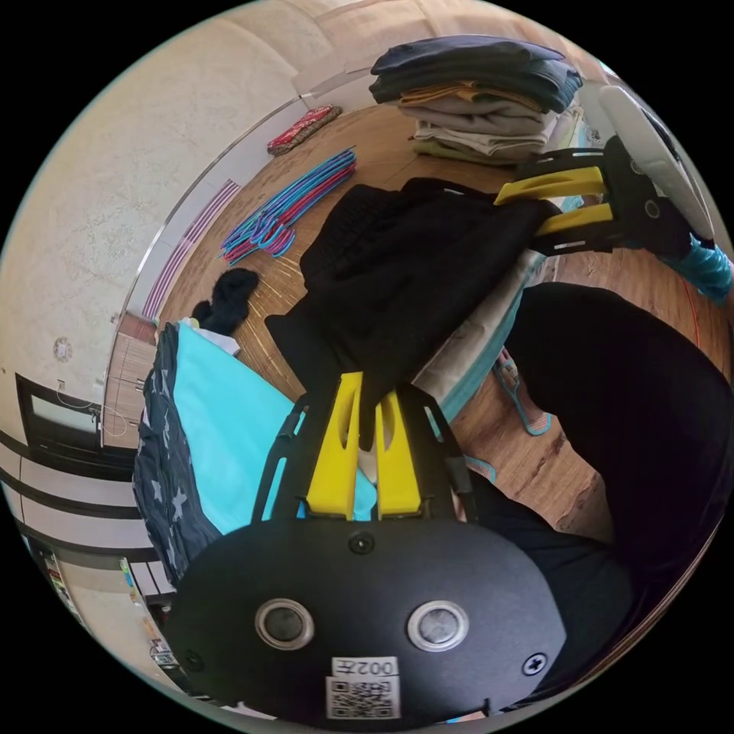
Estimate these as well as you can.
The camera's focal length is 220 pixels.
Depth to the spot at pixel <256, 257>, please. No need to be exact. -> 494 mm
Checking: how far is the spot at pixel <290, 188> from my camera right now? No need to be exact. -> 372 mm
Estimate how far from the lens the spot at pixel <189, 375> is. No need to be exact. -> 308 mm
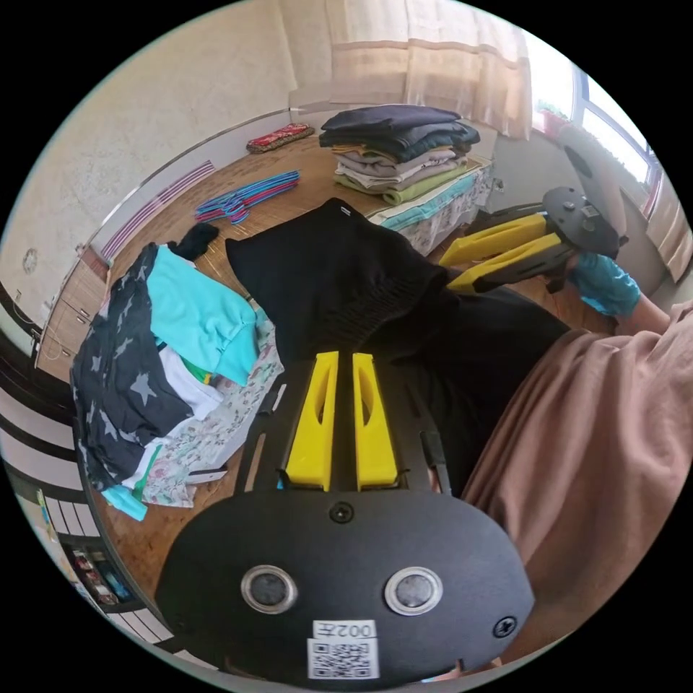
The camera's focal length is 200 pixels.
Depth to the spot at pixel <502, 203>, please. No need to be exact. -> 1044 mm
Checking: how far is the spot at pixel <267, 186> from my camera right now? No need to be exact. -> 588 mm
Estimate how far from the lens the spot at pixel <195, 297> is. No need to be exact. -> 395 mm
